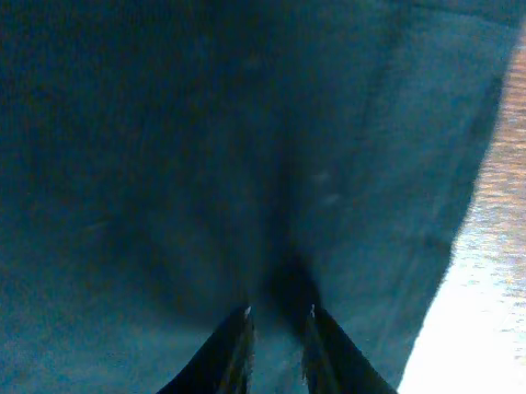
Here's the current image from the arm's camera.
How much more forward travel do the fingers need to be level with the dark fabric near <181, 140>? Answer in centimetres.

1.5 centimetres

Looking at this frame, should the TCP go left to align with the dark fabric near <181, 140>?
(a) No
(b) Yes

(b) Yes

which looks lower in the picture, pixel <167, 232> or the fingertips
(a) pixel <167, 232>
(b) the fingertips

(b) the fingertips

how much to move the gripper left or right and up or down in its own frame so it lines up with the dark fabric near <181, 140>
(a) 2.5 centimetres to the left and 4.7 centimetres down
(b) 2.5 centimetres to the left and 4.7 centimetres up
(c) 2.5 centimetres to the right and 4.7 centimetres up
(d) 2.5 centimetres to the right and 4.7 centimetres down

(b) 2.5 centimetres to the left and 4.7 centimetres up

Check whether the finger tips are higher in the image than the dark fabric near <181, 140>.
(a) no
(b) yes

(a) no

